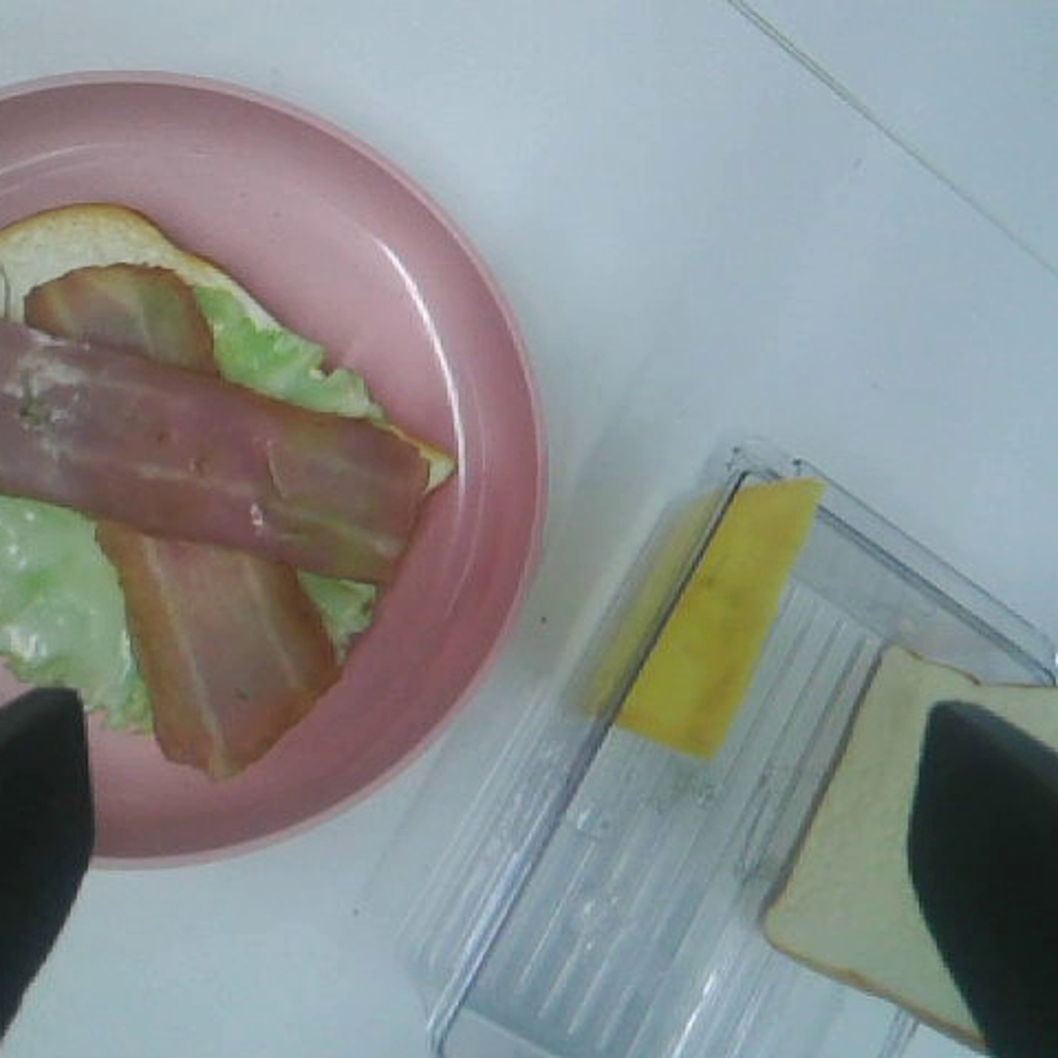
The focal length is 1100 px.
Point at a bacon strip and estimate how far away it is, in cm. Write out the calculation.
Position in the image: (100, 430)
Edge pixels: (147, 532), (192, 371)
Size in pixels = √((192 - 147)² + (532 - 371)²) = 167 px
Physical size ≈ 4.3 cm
Distance from the camera = focal length × physical size / size in pixels = 1100 × 4.3 / 167 = 28.3 cm
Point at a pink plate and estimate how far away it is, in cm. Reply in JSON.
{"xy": [256, 186], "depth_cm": 31.8}
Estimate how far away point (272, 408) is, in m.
0.29
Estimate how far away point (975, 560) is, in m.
0.40
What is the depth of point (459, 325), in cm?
32.8
